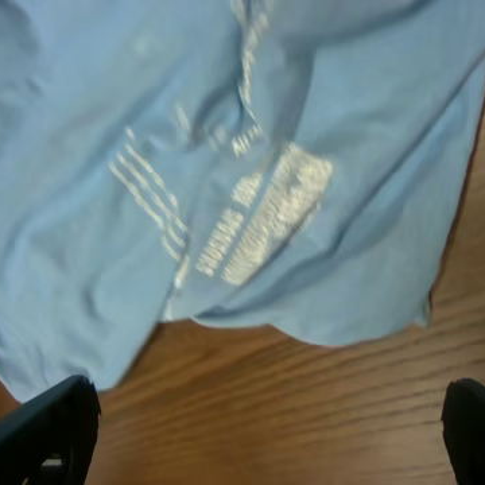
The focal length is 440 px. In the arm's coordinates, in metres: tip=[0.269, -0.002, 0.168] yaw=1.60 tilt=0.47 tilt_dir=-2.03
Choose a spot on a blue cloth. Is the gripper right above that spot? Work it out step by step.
Blue cloth: at (182, 159)
Spot straight below the gripper: (390, 251)
Offset right in the image ≈ -0.132 m
Offset up in the image ≈ 0.046 m
Image right, in the arm's axes = (cos(yaw), sin(yaw)) = (cos(1.60), sin(1.60)) = (-0.029, 1.000)
Image up, in the arm's axes = (-sin(yaw), cos(yaw)) = (-1.000, -0.029)
Move = offset right × image right + offset up × image up = -0.132 × (-0.029, 1.000) + 0.046 × (-1.000, -0.029) = (-0.042, -0.133) m
Target = tip + move = (0.269, -0.002) + (-0.042, -0.133) = (0.227, -0.135) m
Length of the move = √((-0.042)² + (-0.133)²) = 0.139 m
Lined up (within 0.02 m)? 0.139 ≥ 0.02, so no
